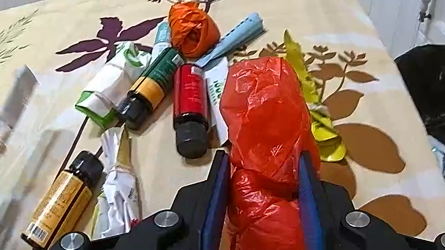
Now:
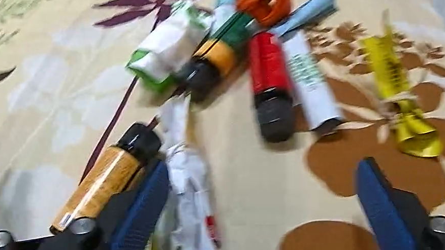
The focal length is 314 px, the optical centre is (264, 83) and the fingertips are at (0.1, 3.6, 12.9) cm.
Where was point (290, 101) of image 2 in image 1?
[205, 122]
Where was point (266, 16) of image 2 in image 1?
[194, 48]
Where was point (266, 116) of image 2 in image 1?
[181, 138]
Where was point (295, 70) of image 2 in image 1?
[213, 95]
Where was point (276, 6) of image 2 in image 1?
[201, 38]
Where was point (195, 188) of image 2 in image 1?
[123, 198]
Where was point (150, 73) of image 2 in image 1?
[94, 110]
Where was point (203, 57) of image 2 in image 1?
[135, 92]
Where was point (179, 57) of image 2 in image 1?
[118, 93]
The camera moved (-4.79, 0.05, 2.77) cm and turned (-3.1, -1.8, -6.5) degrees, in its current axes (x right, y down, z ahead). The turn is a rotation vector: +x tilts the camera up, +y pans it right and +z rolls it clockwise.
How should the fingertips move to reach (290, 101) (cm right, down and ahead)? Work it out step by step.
In image 1: (205, 122)
Lens distortion: small
Corrected for the turn = (205, 122) rotated by (3.1, 1.8, 6.5) degrees = (212, 98)
Disparity in x = 212 - 290 = -78 px
Pixels from centre = 212 - 264 = -52 px
Depth = (focal length · move right - pixels from centre · move ahead) / disparity = (314 · (-4.79) - (-52) · 2.77) / (-78) = (-1504.06 - (-144.04)) / (-78) = -1360.02 / (-78) = 17.4 cm
Right of the camera = (x - centre x) · depth / focal length = (290 - 264) · 17.4 / 314 = 1.4 cm
Down from the camera = (y - centre y) · depth / focal length = (101 - 83) · 17.4 / 314 = 1.0 cm
From the fingertips = (right, down, depth) - fingertips = (1.4, 1.0, 17.4) - (0.1, 3.6, 12.9) = (1.3, -2.6, 4.5) cm
If I closed now, would that point be between the fingertips? no
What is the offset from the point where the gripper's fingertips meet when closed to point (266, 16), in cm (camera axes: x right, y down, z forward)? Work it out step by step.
In image 1: (194, 48)
Lens distortion: small
Corrected for the turn = (194, 48) rotated by (3.1, 1.8, 6.5) degrees = (209, 24)
Disparity in x = 209 - 266 = -57 px
Pixels from centre = 209 - 264 = -55 px
Depth = (focal length · move right - pixels from centre · move ahead) / disparity = (314 · (-4.79) - (-55) · 2.77) / (-57) = (-1504.06 - (-152.35)) / (-57) = -1351.71 / (-57) = 23.7 cm
Right of the camera = (x - centre x) · depth / focal length = (266 - 264) · 23.7 / 314 = 0.2 cm
Down from the camera = (y - centre y) · depth / focal length = (16 - 83) · 23.7 / 314 = -5.1 cm
From the fingertips = (right, down, depth) - fingertips = (0.2, -5.1, 23.7) - (0.1, 3.6, 12.9) = (0.1, -8.7, 10.8) cm
If I closed now, would that point be between the fingertips? no
